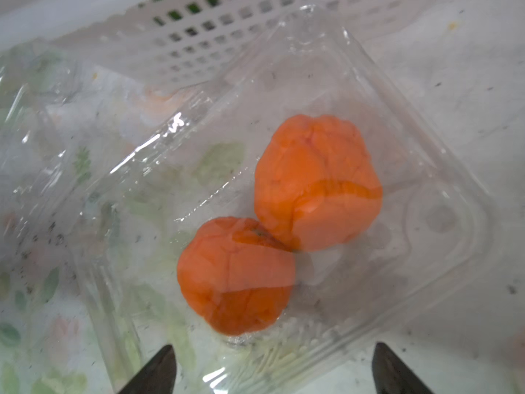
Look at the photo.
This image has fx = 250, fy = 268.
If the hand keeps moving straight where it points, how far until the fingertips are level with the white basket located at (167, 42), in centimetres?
9.9 cm
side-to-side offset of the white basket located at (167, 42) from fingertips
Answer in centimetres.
left: 5.9 cm
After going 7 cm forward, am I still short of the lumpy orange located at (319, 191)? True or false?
false
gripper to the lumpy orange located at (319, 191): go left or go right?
right
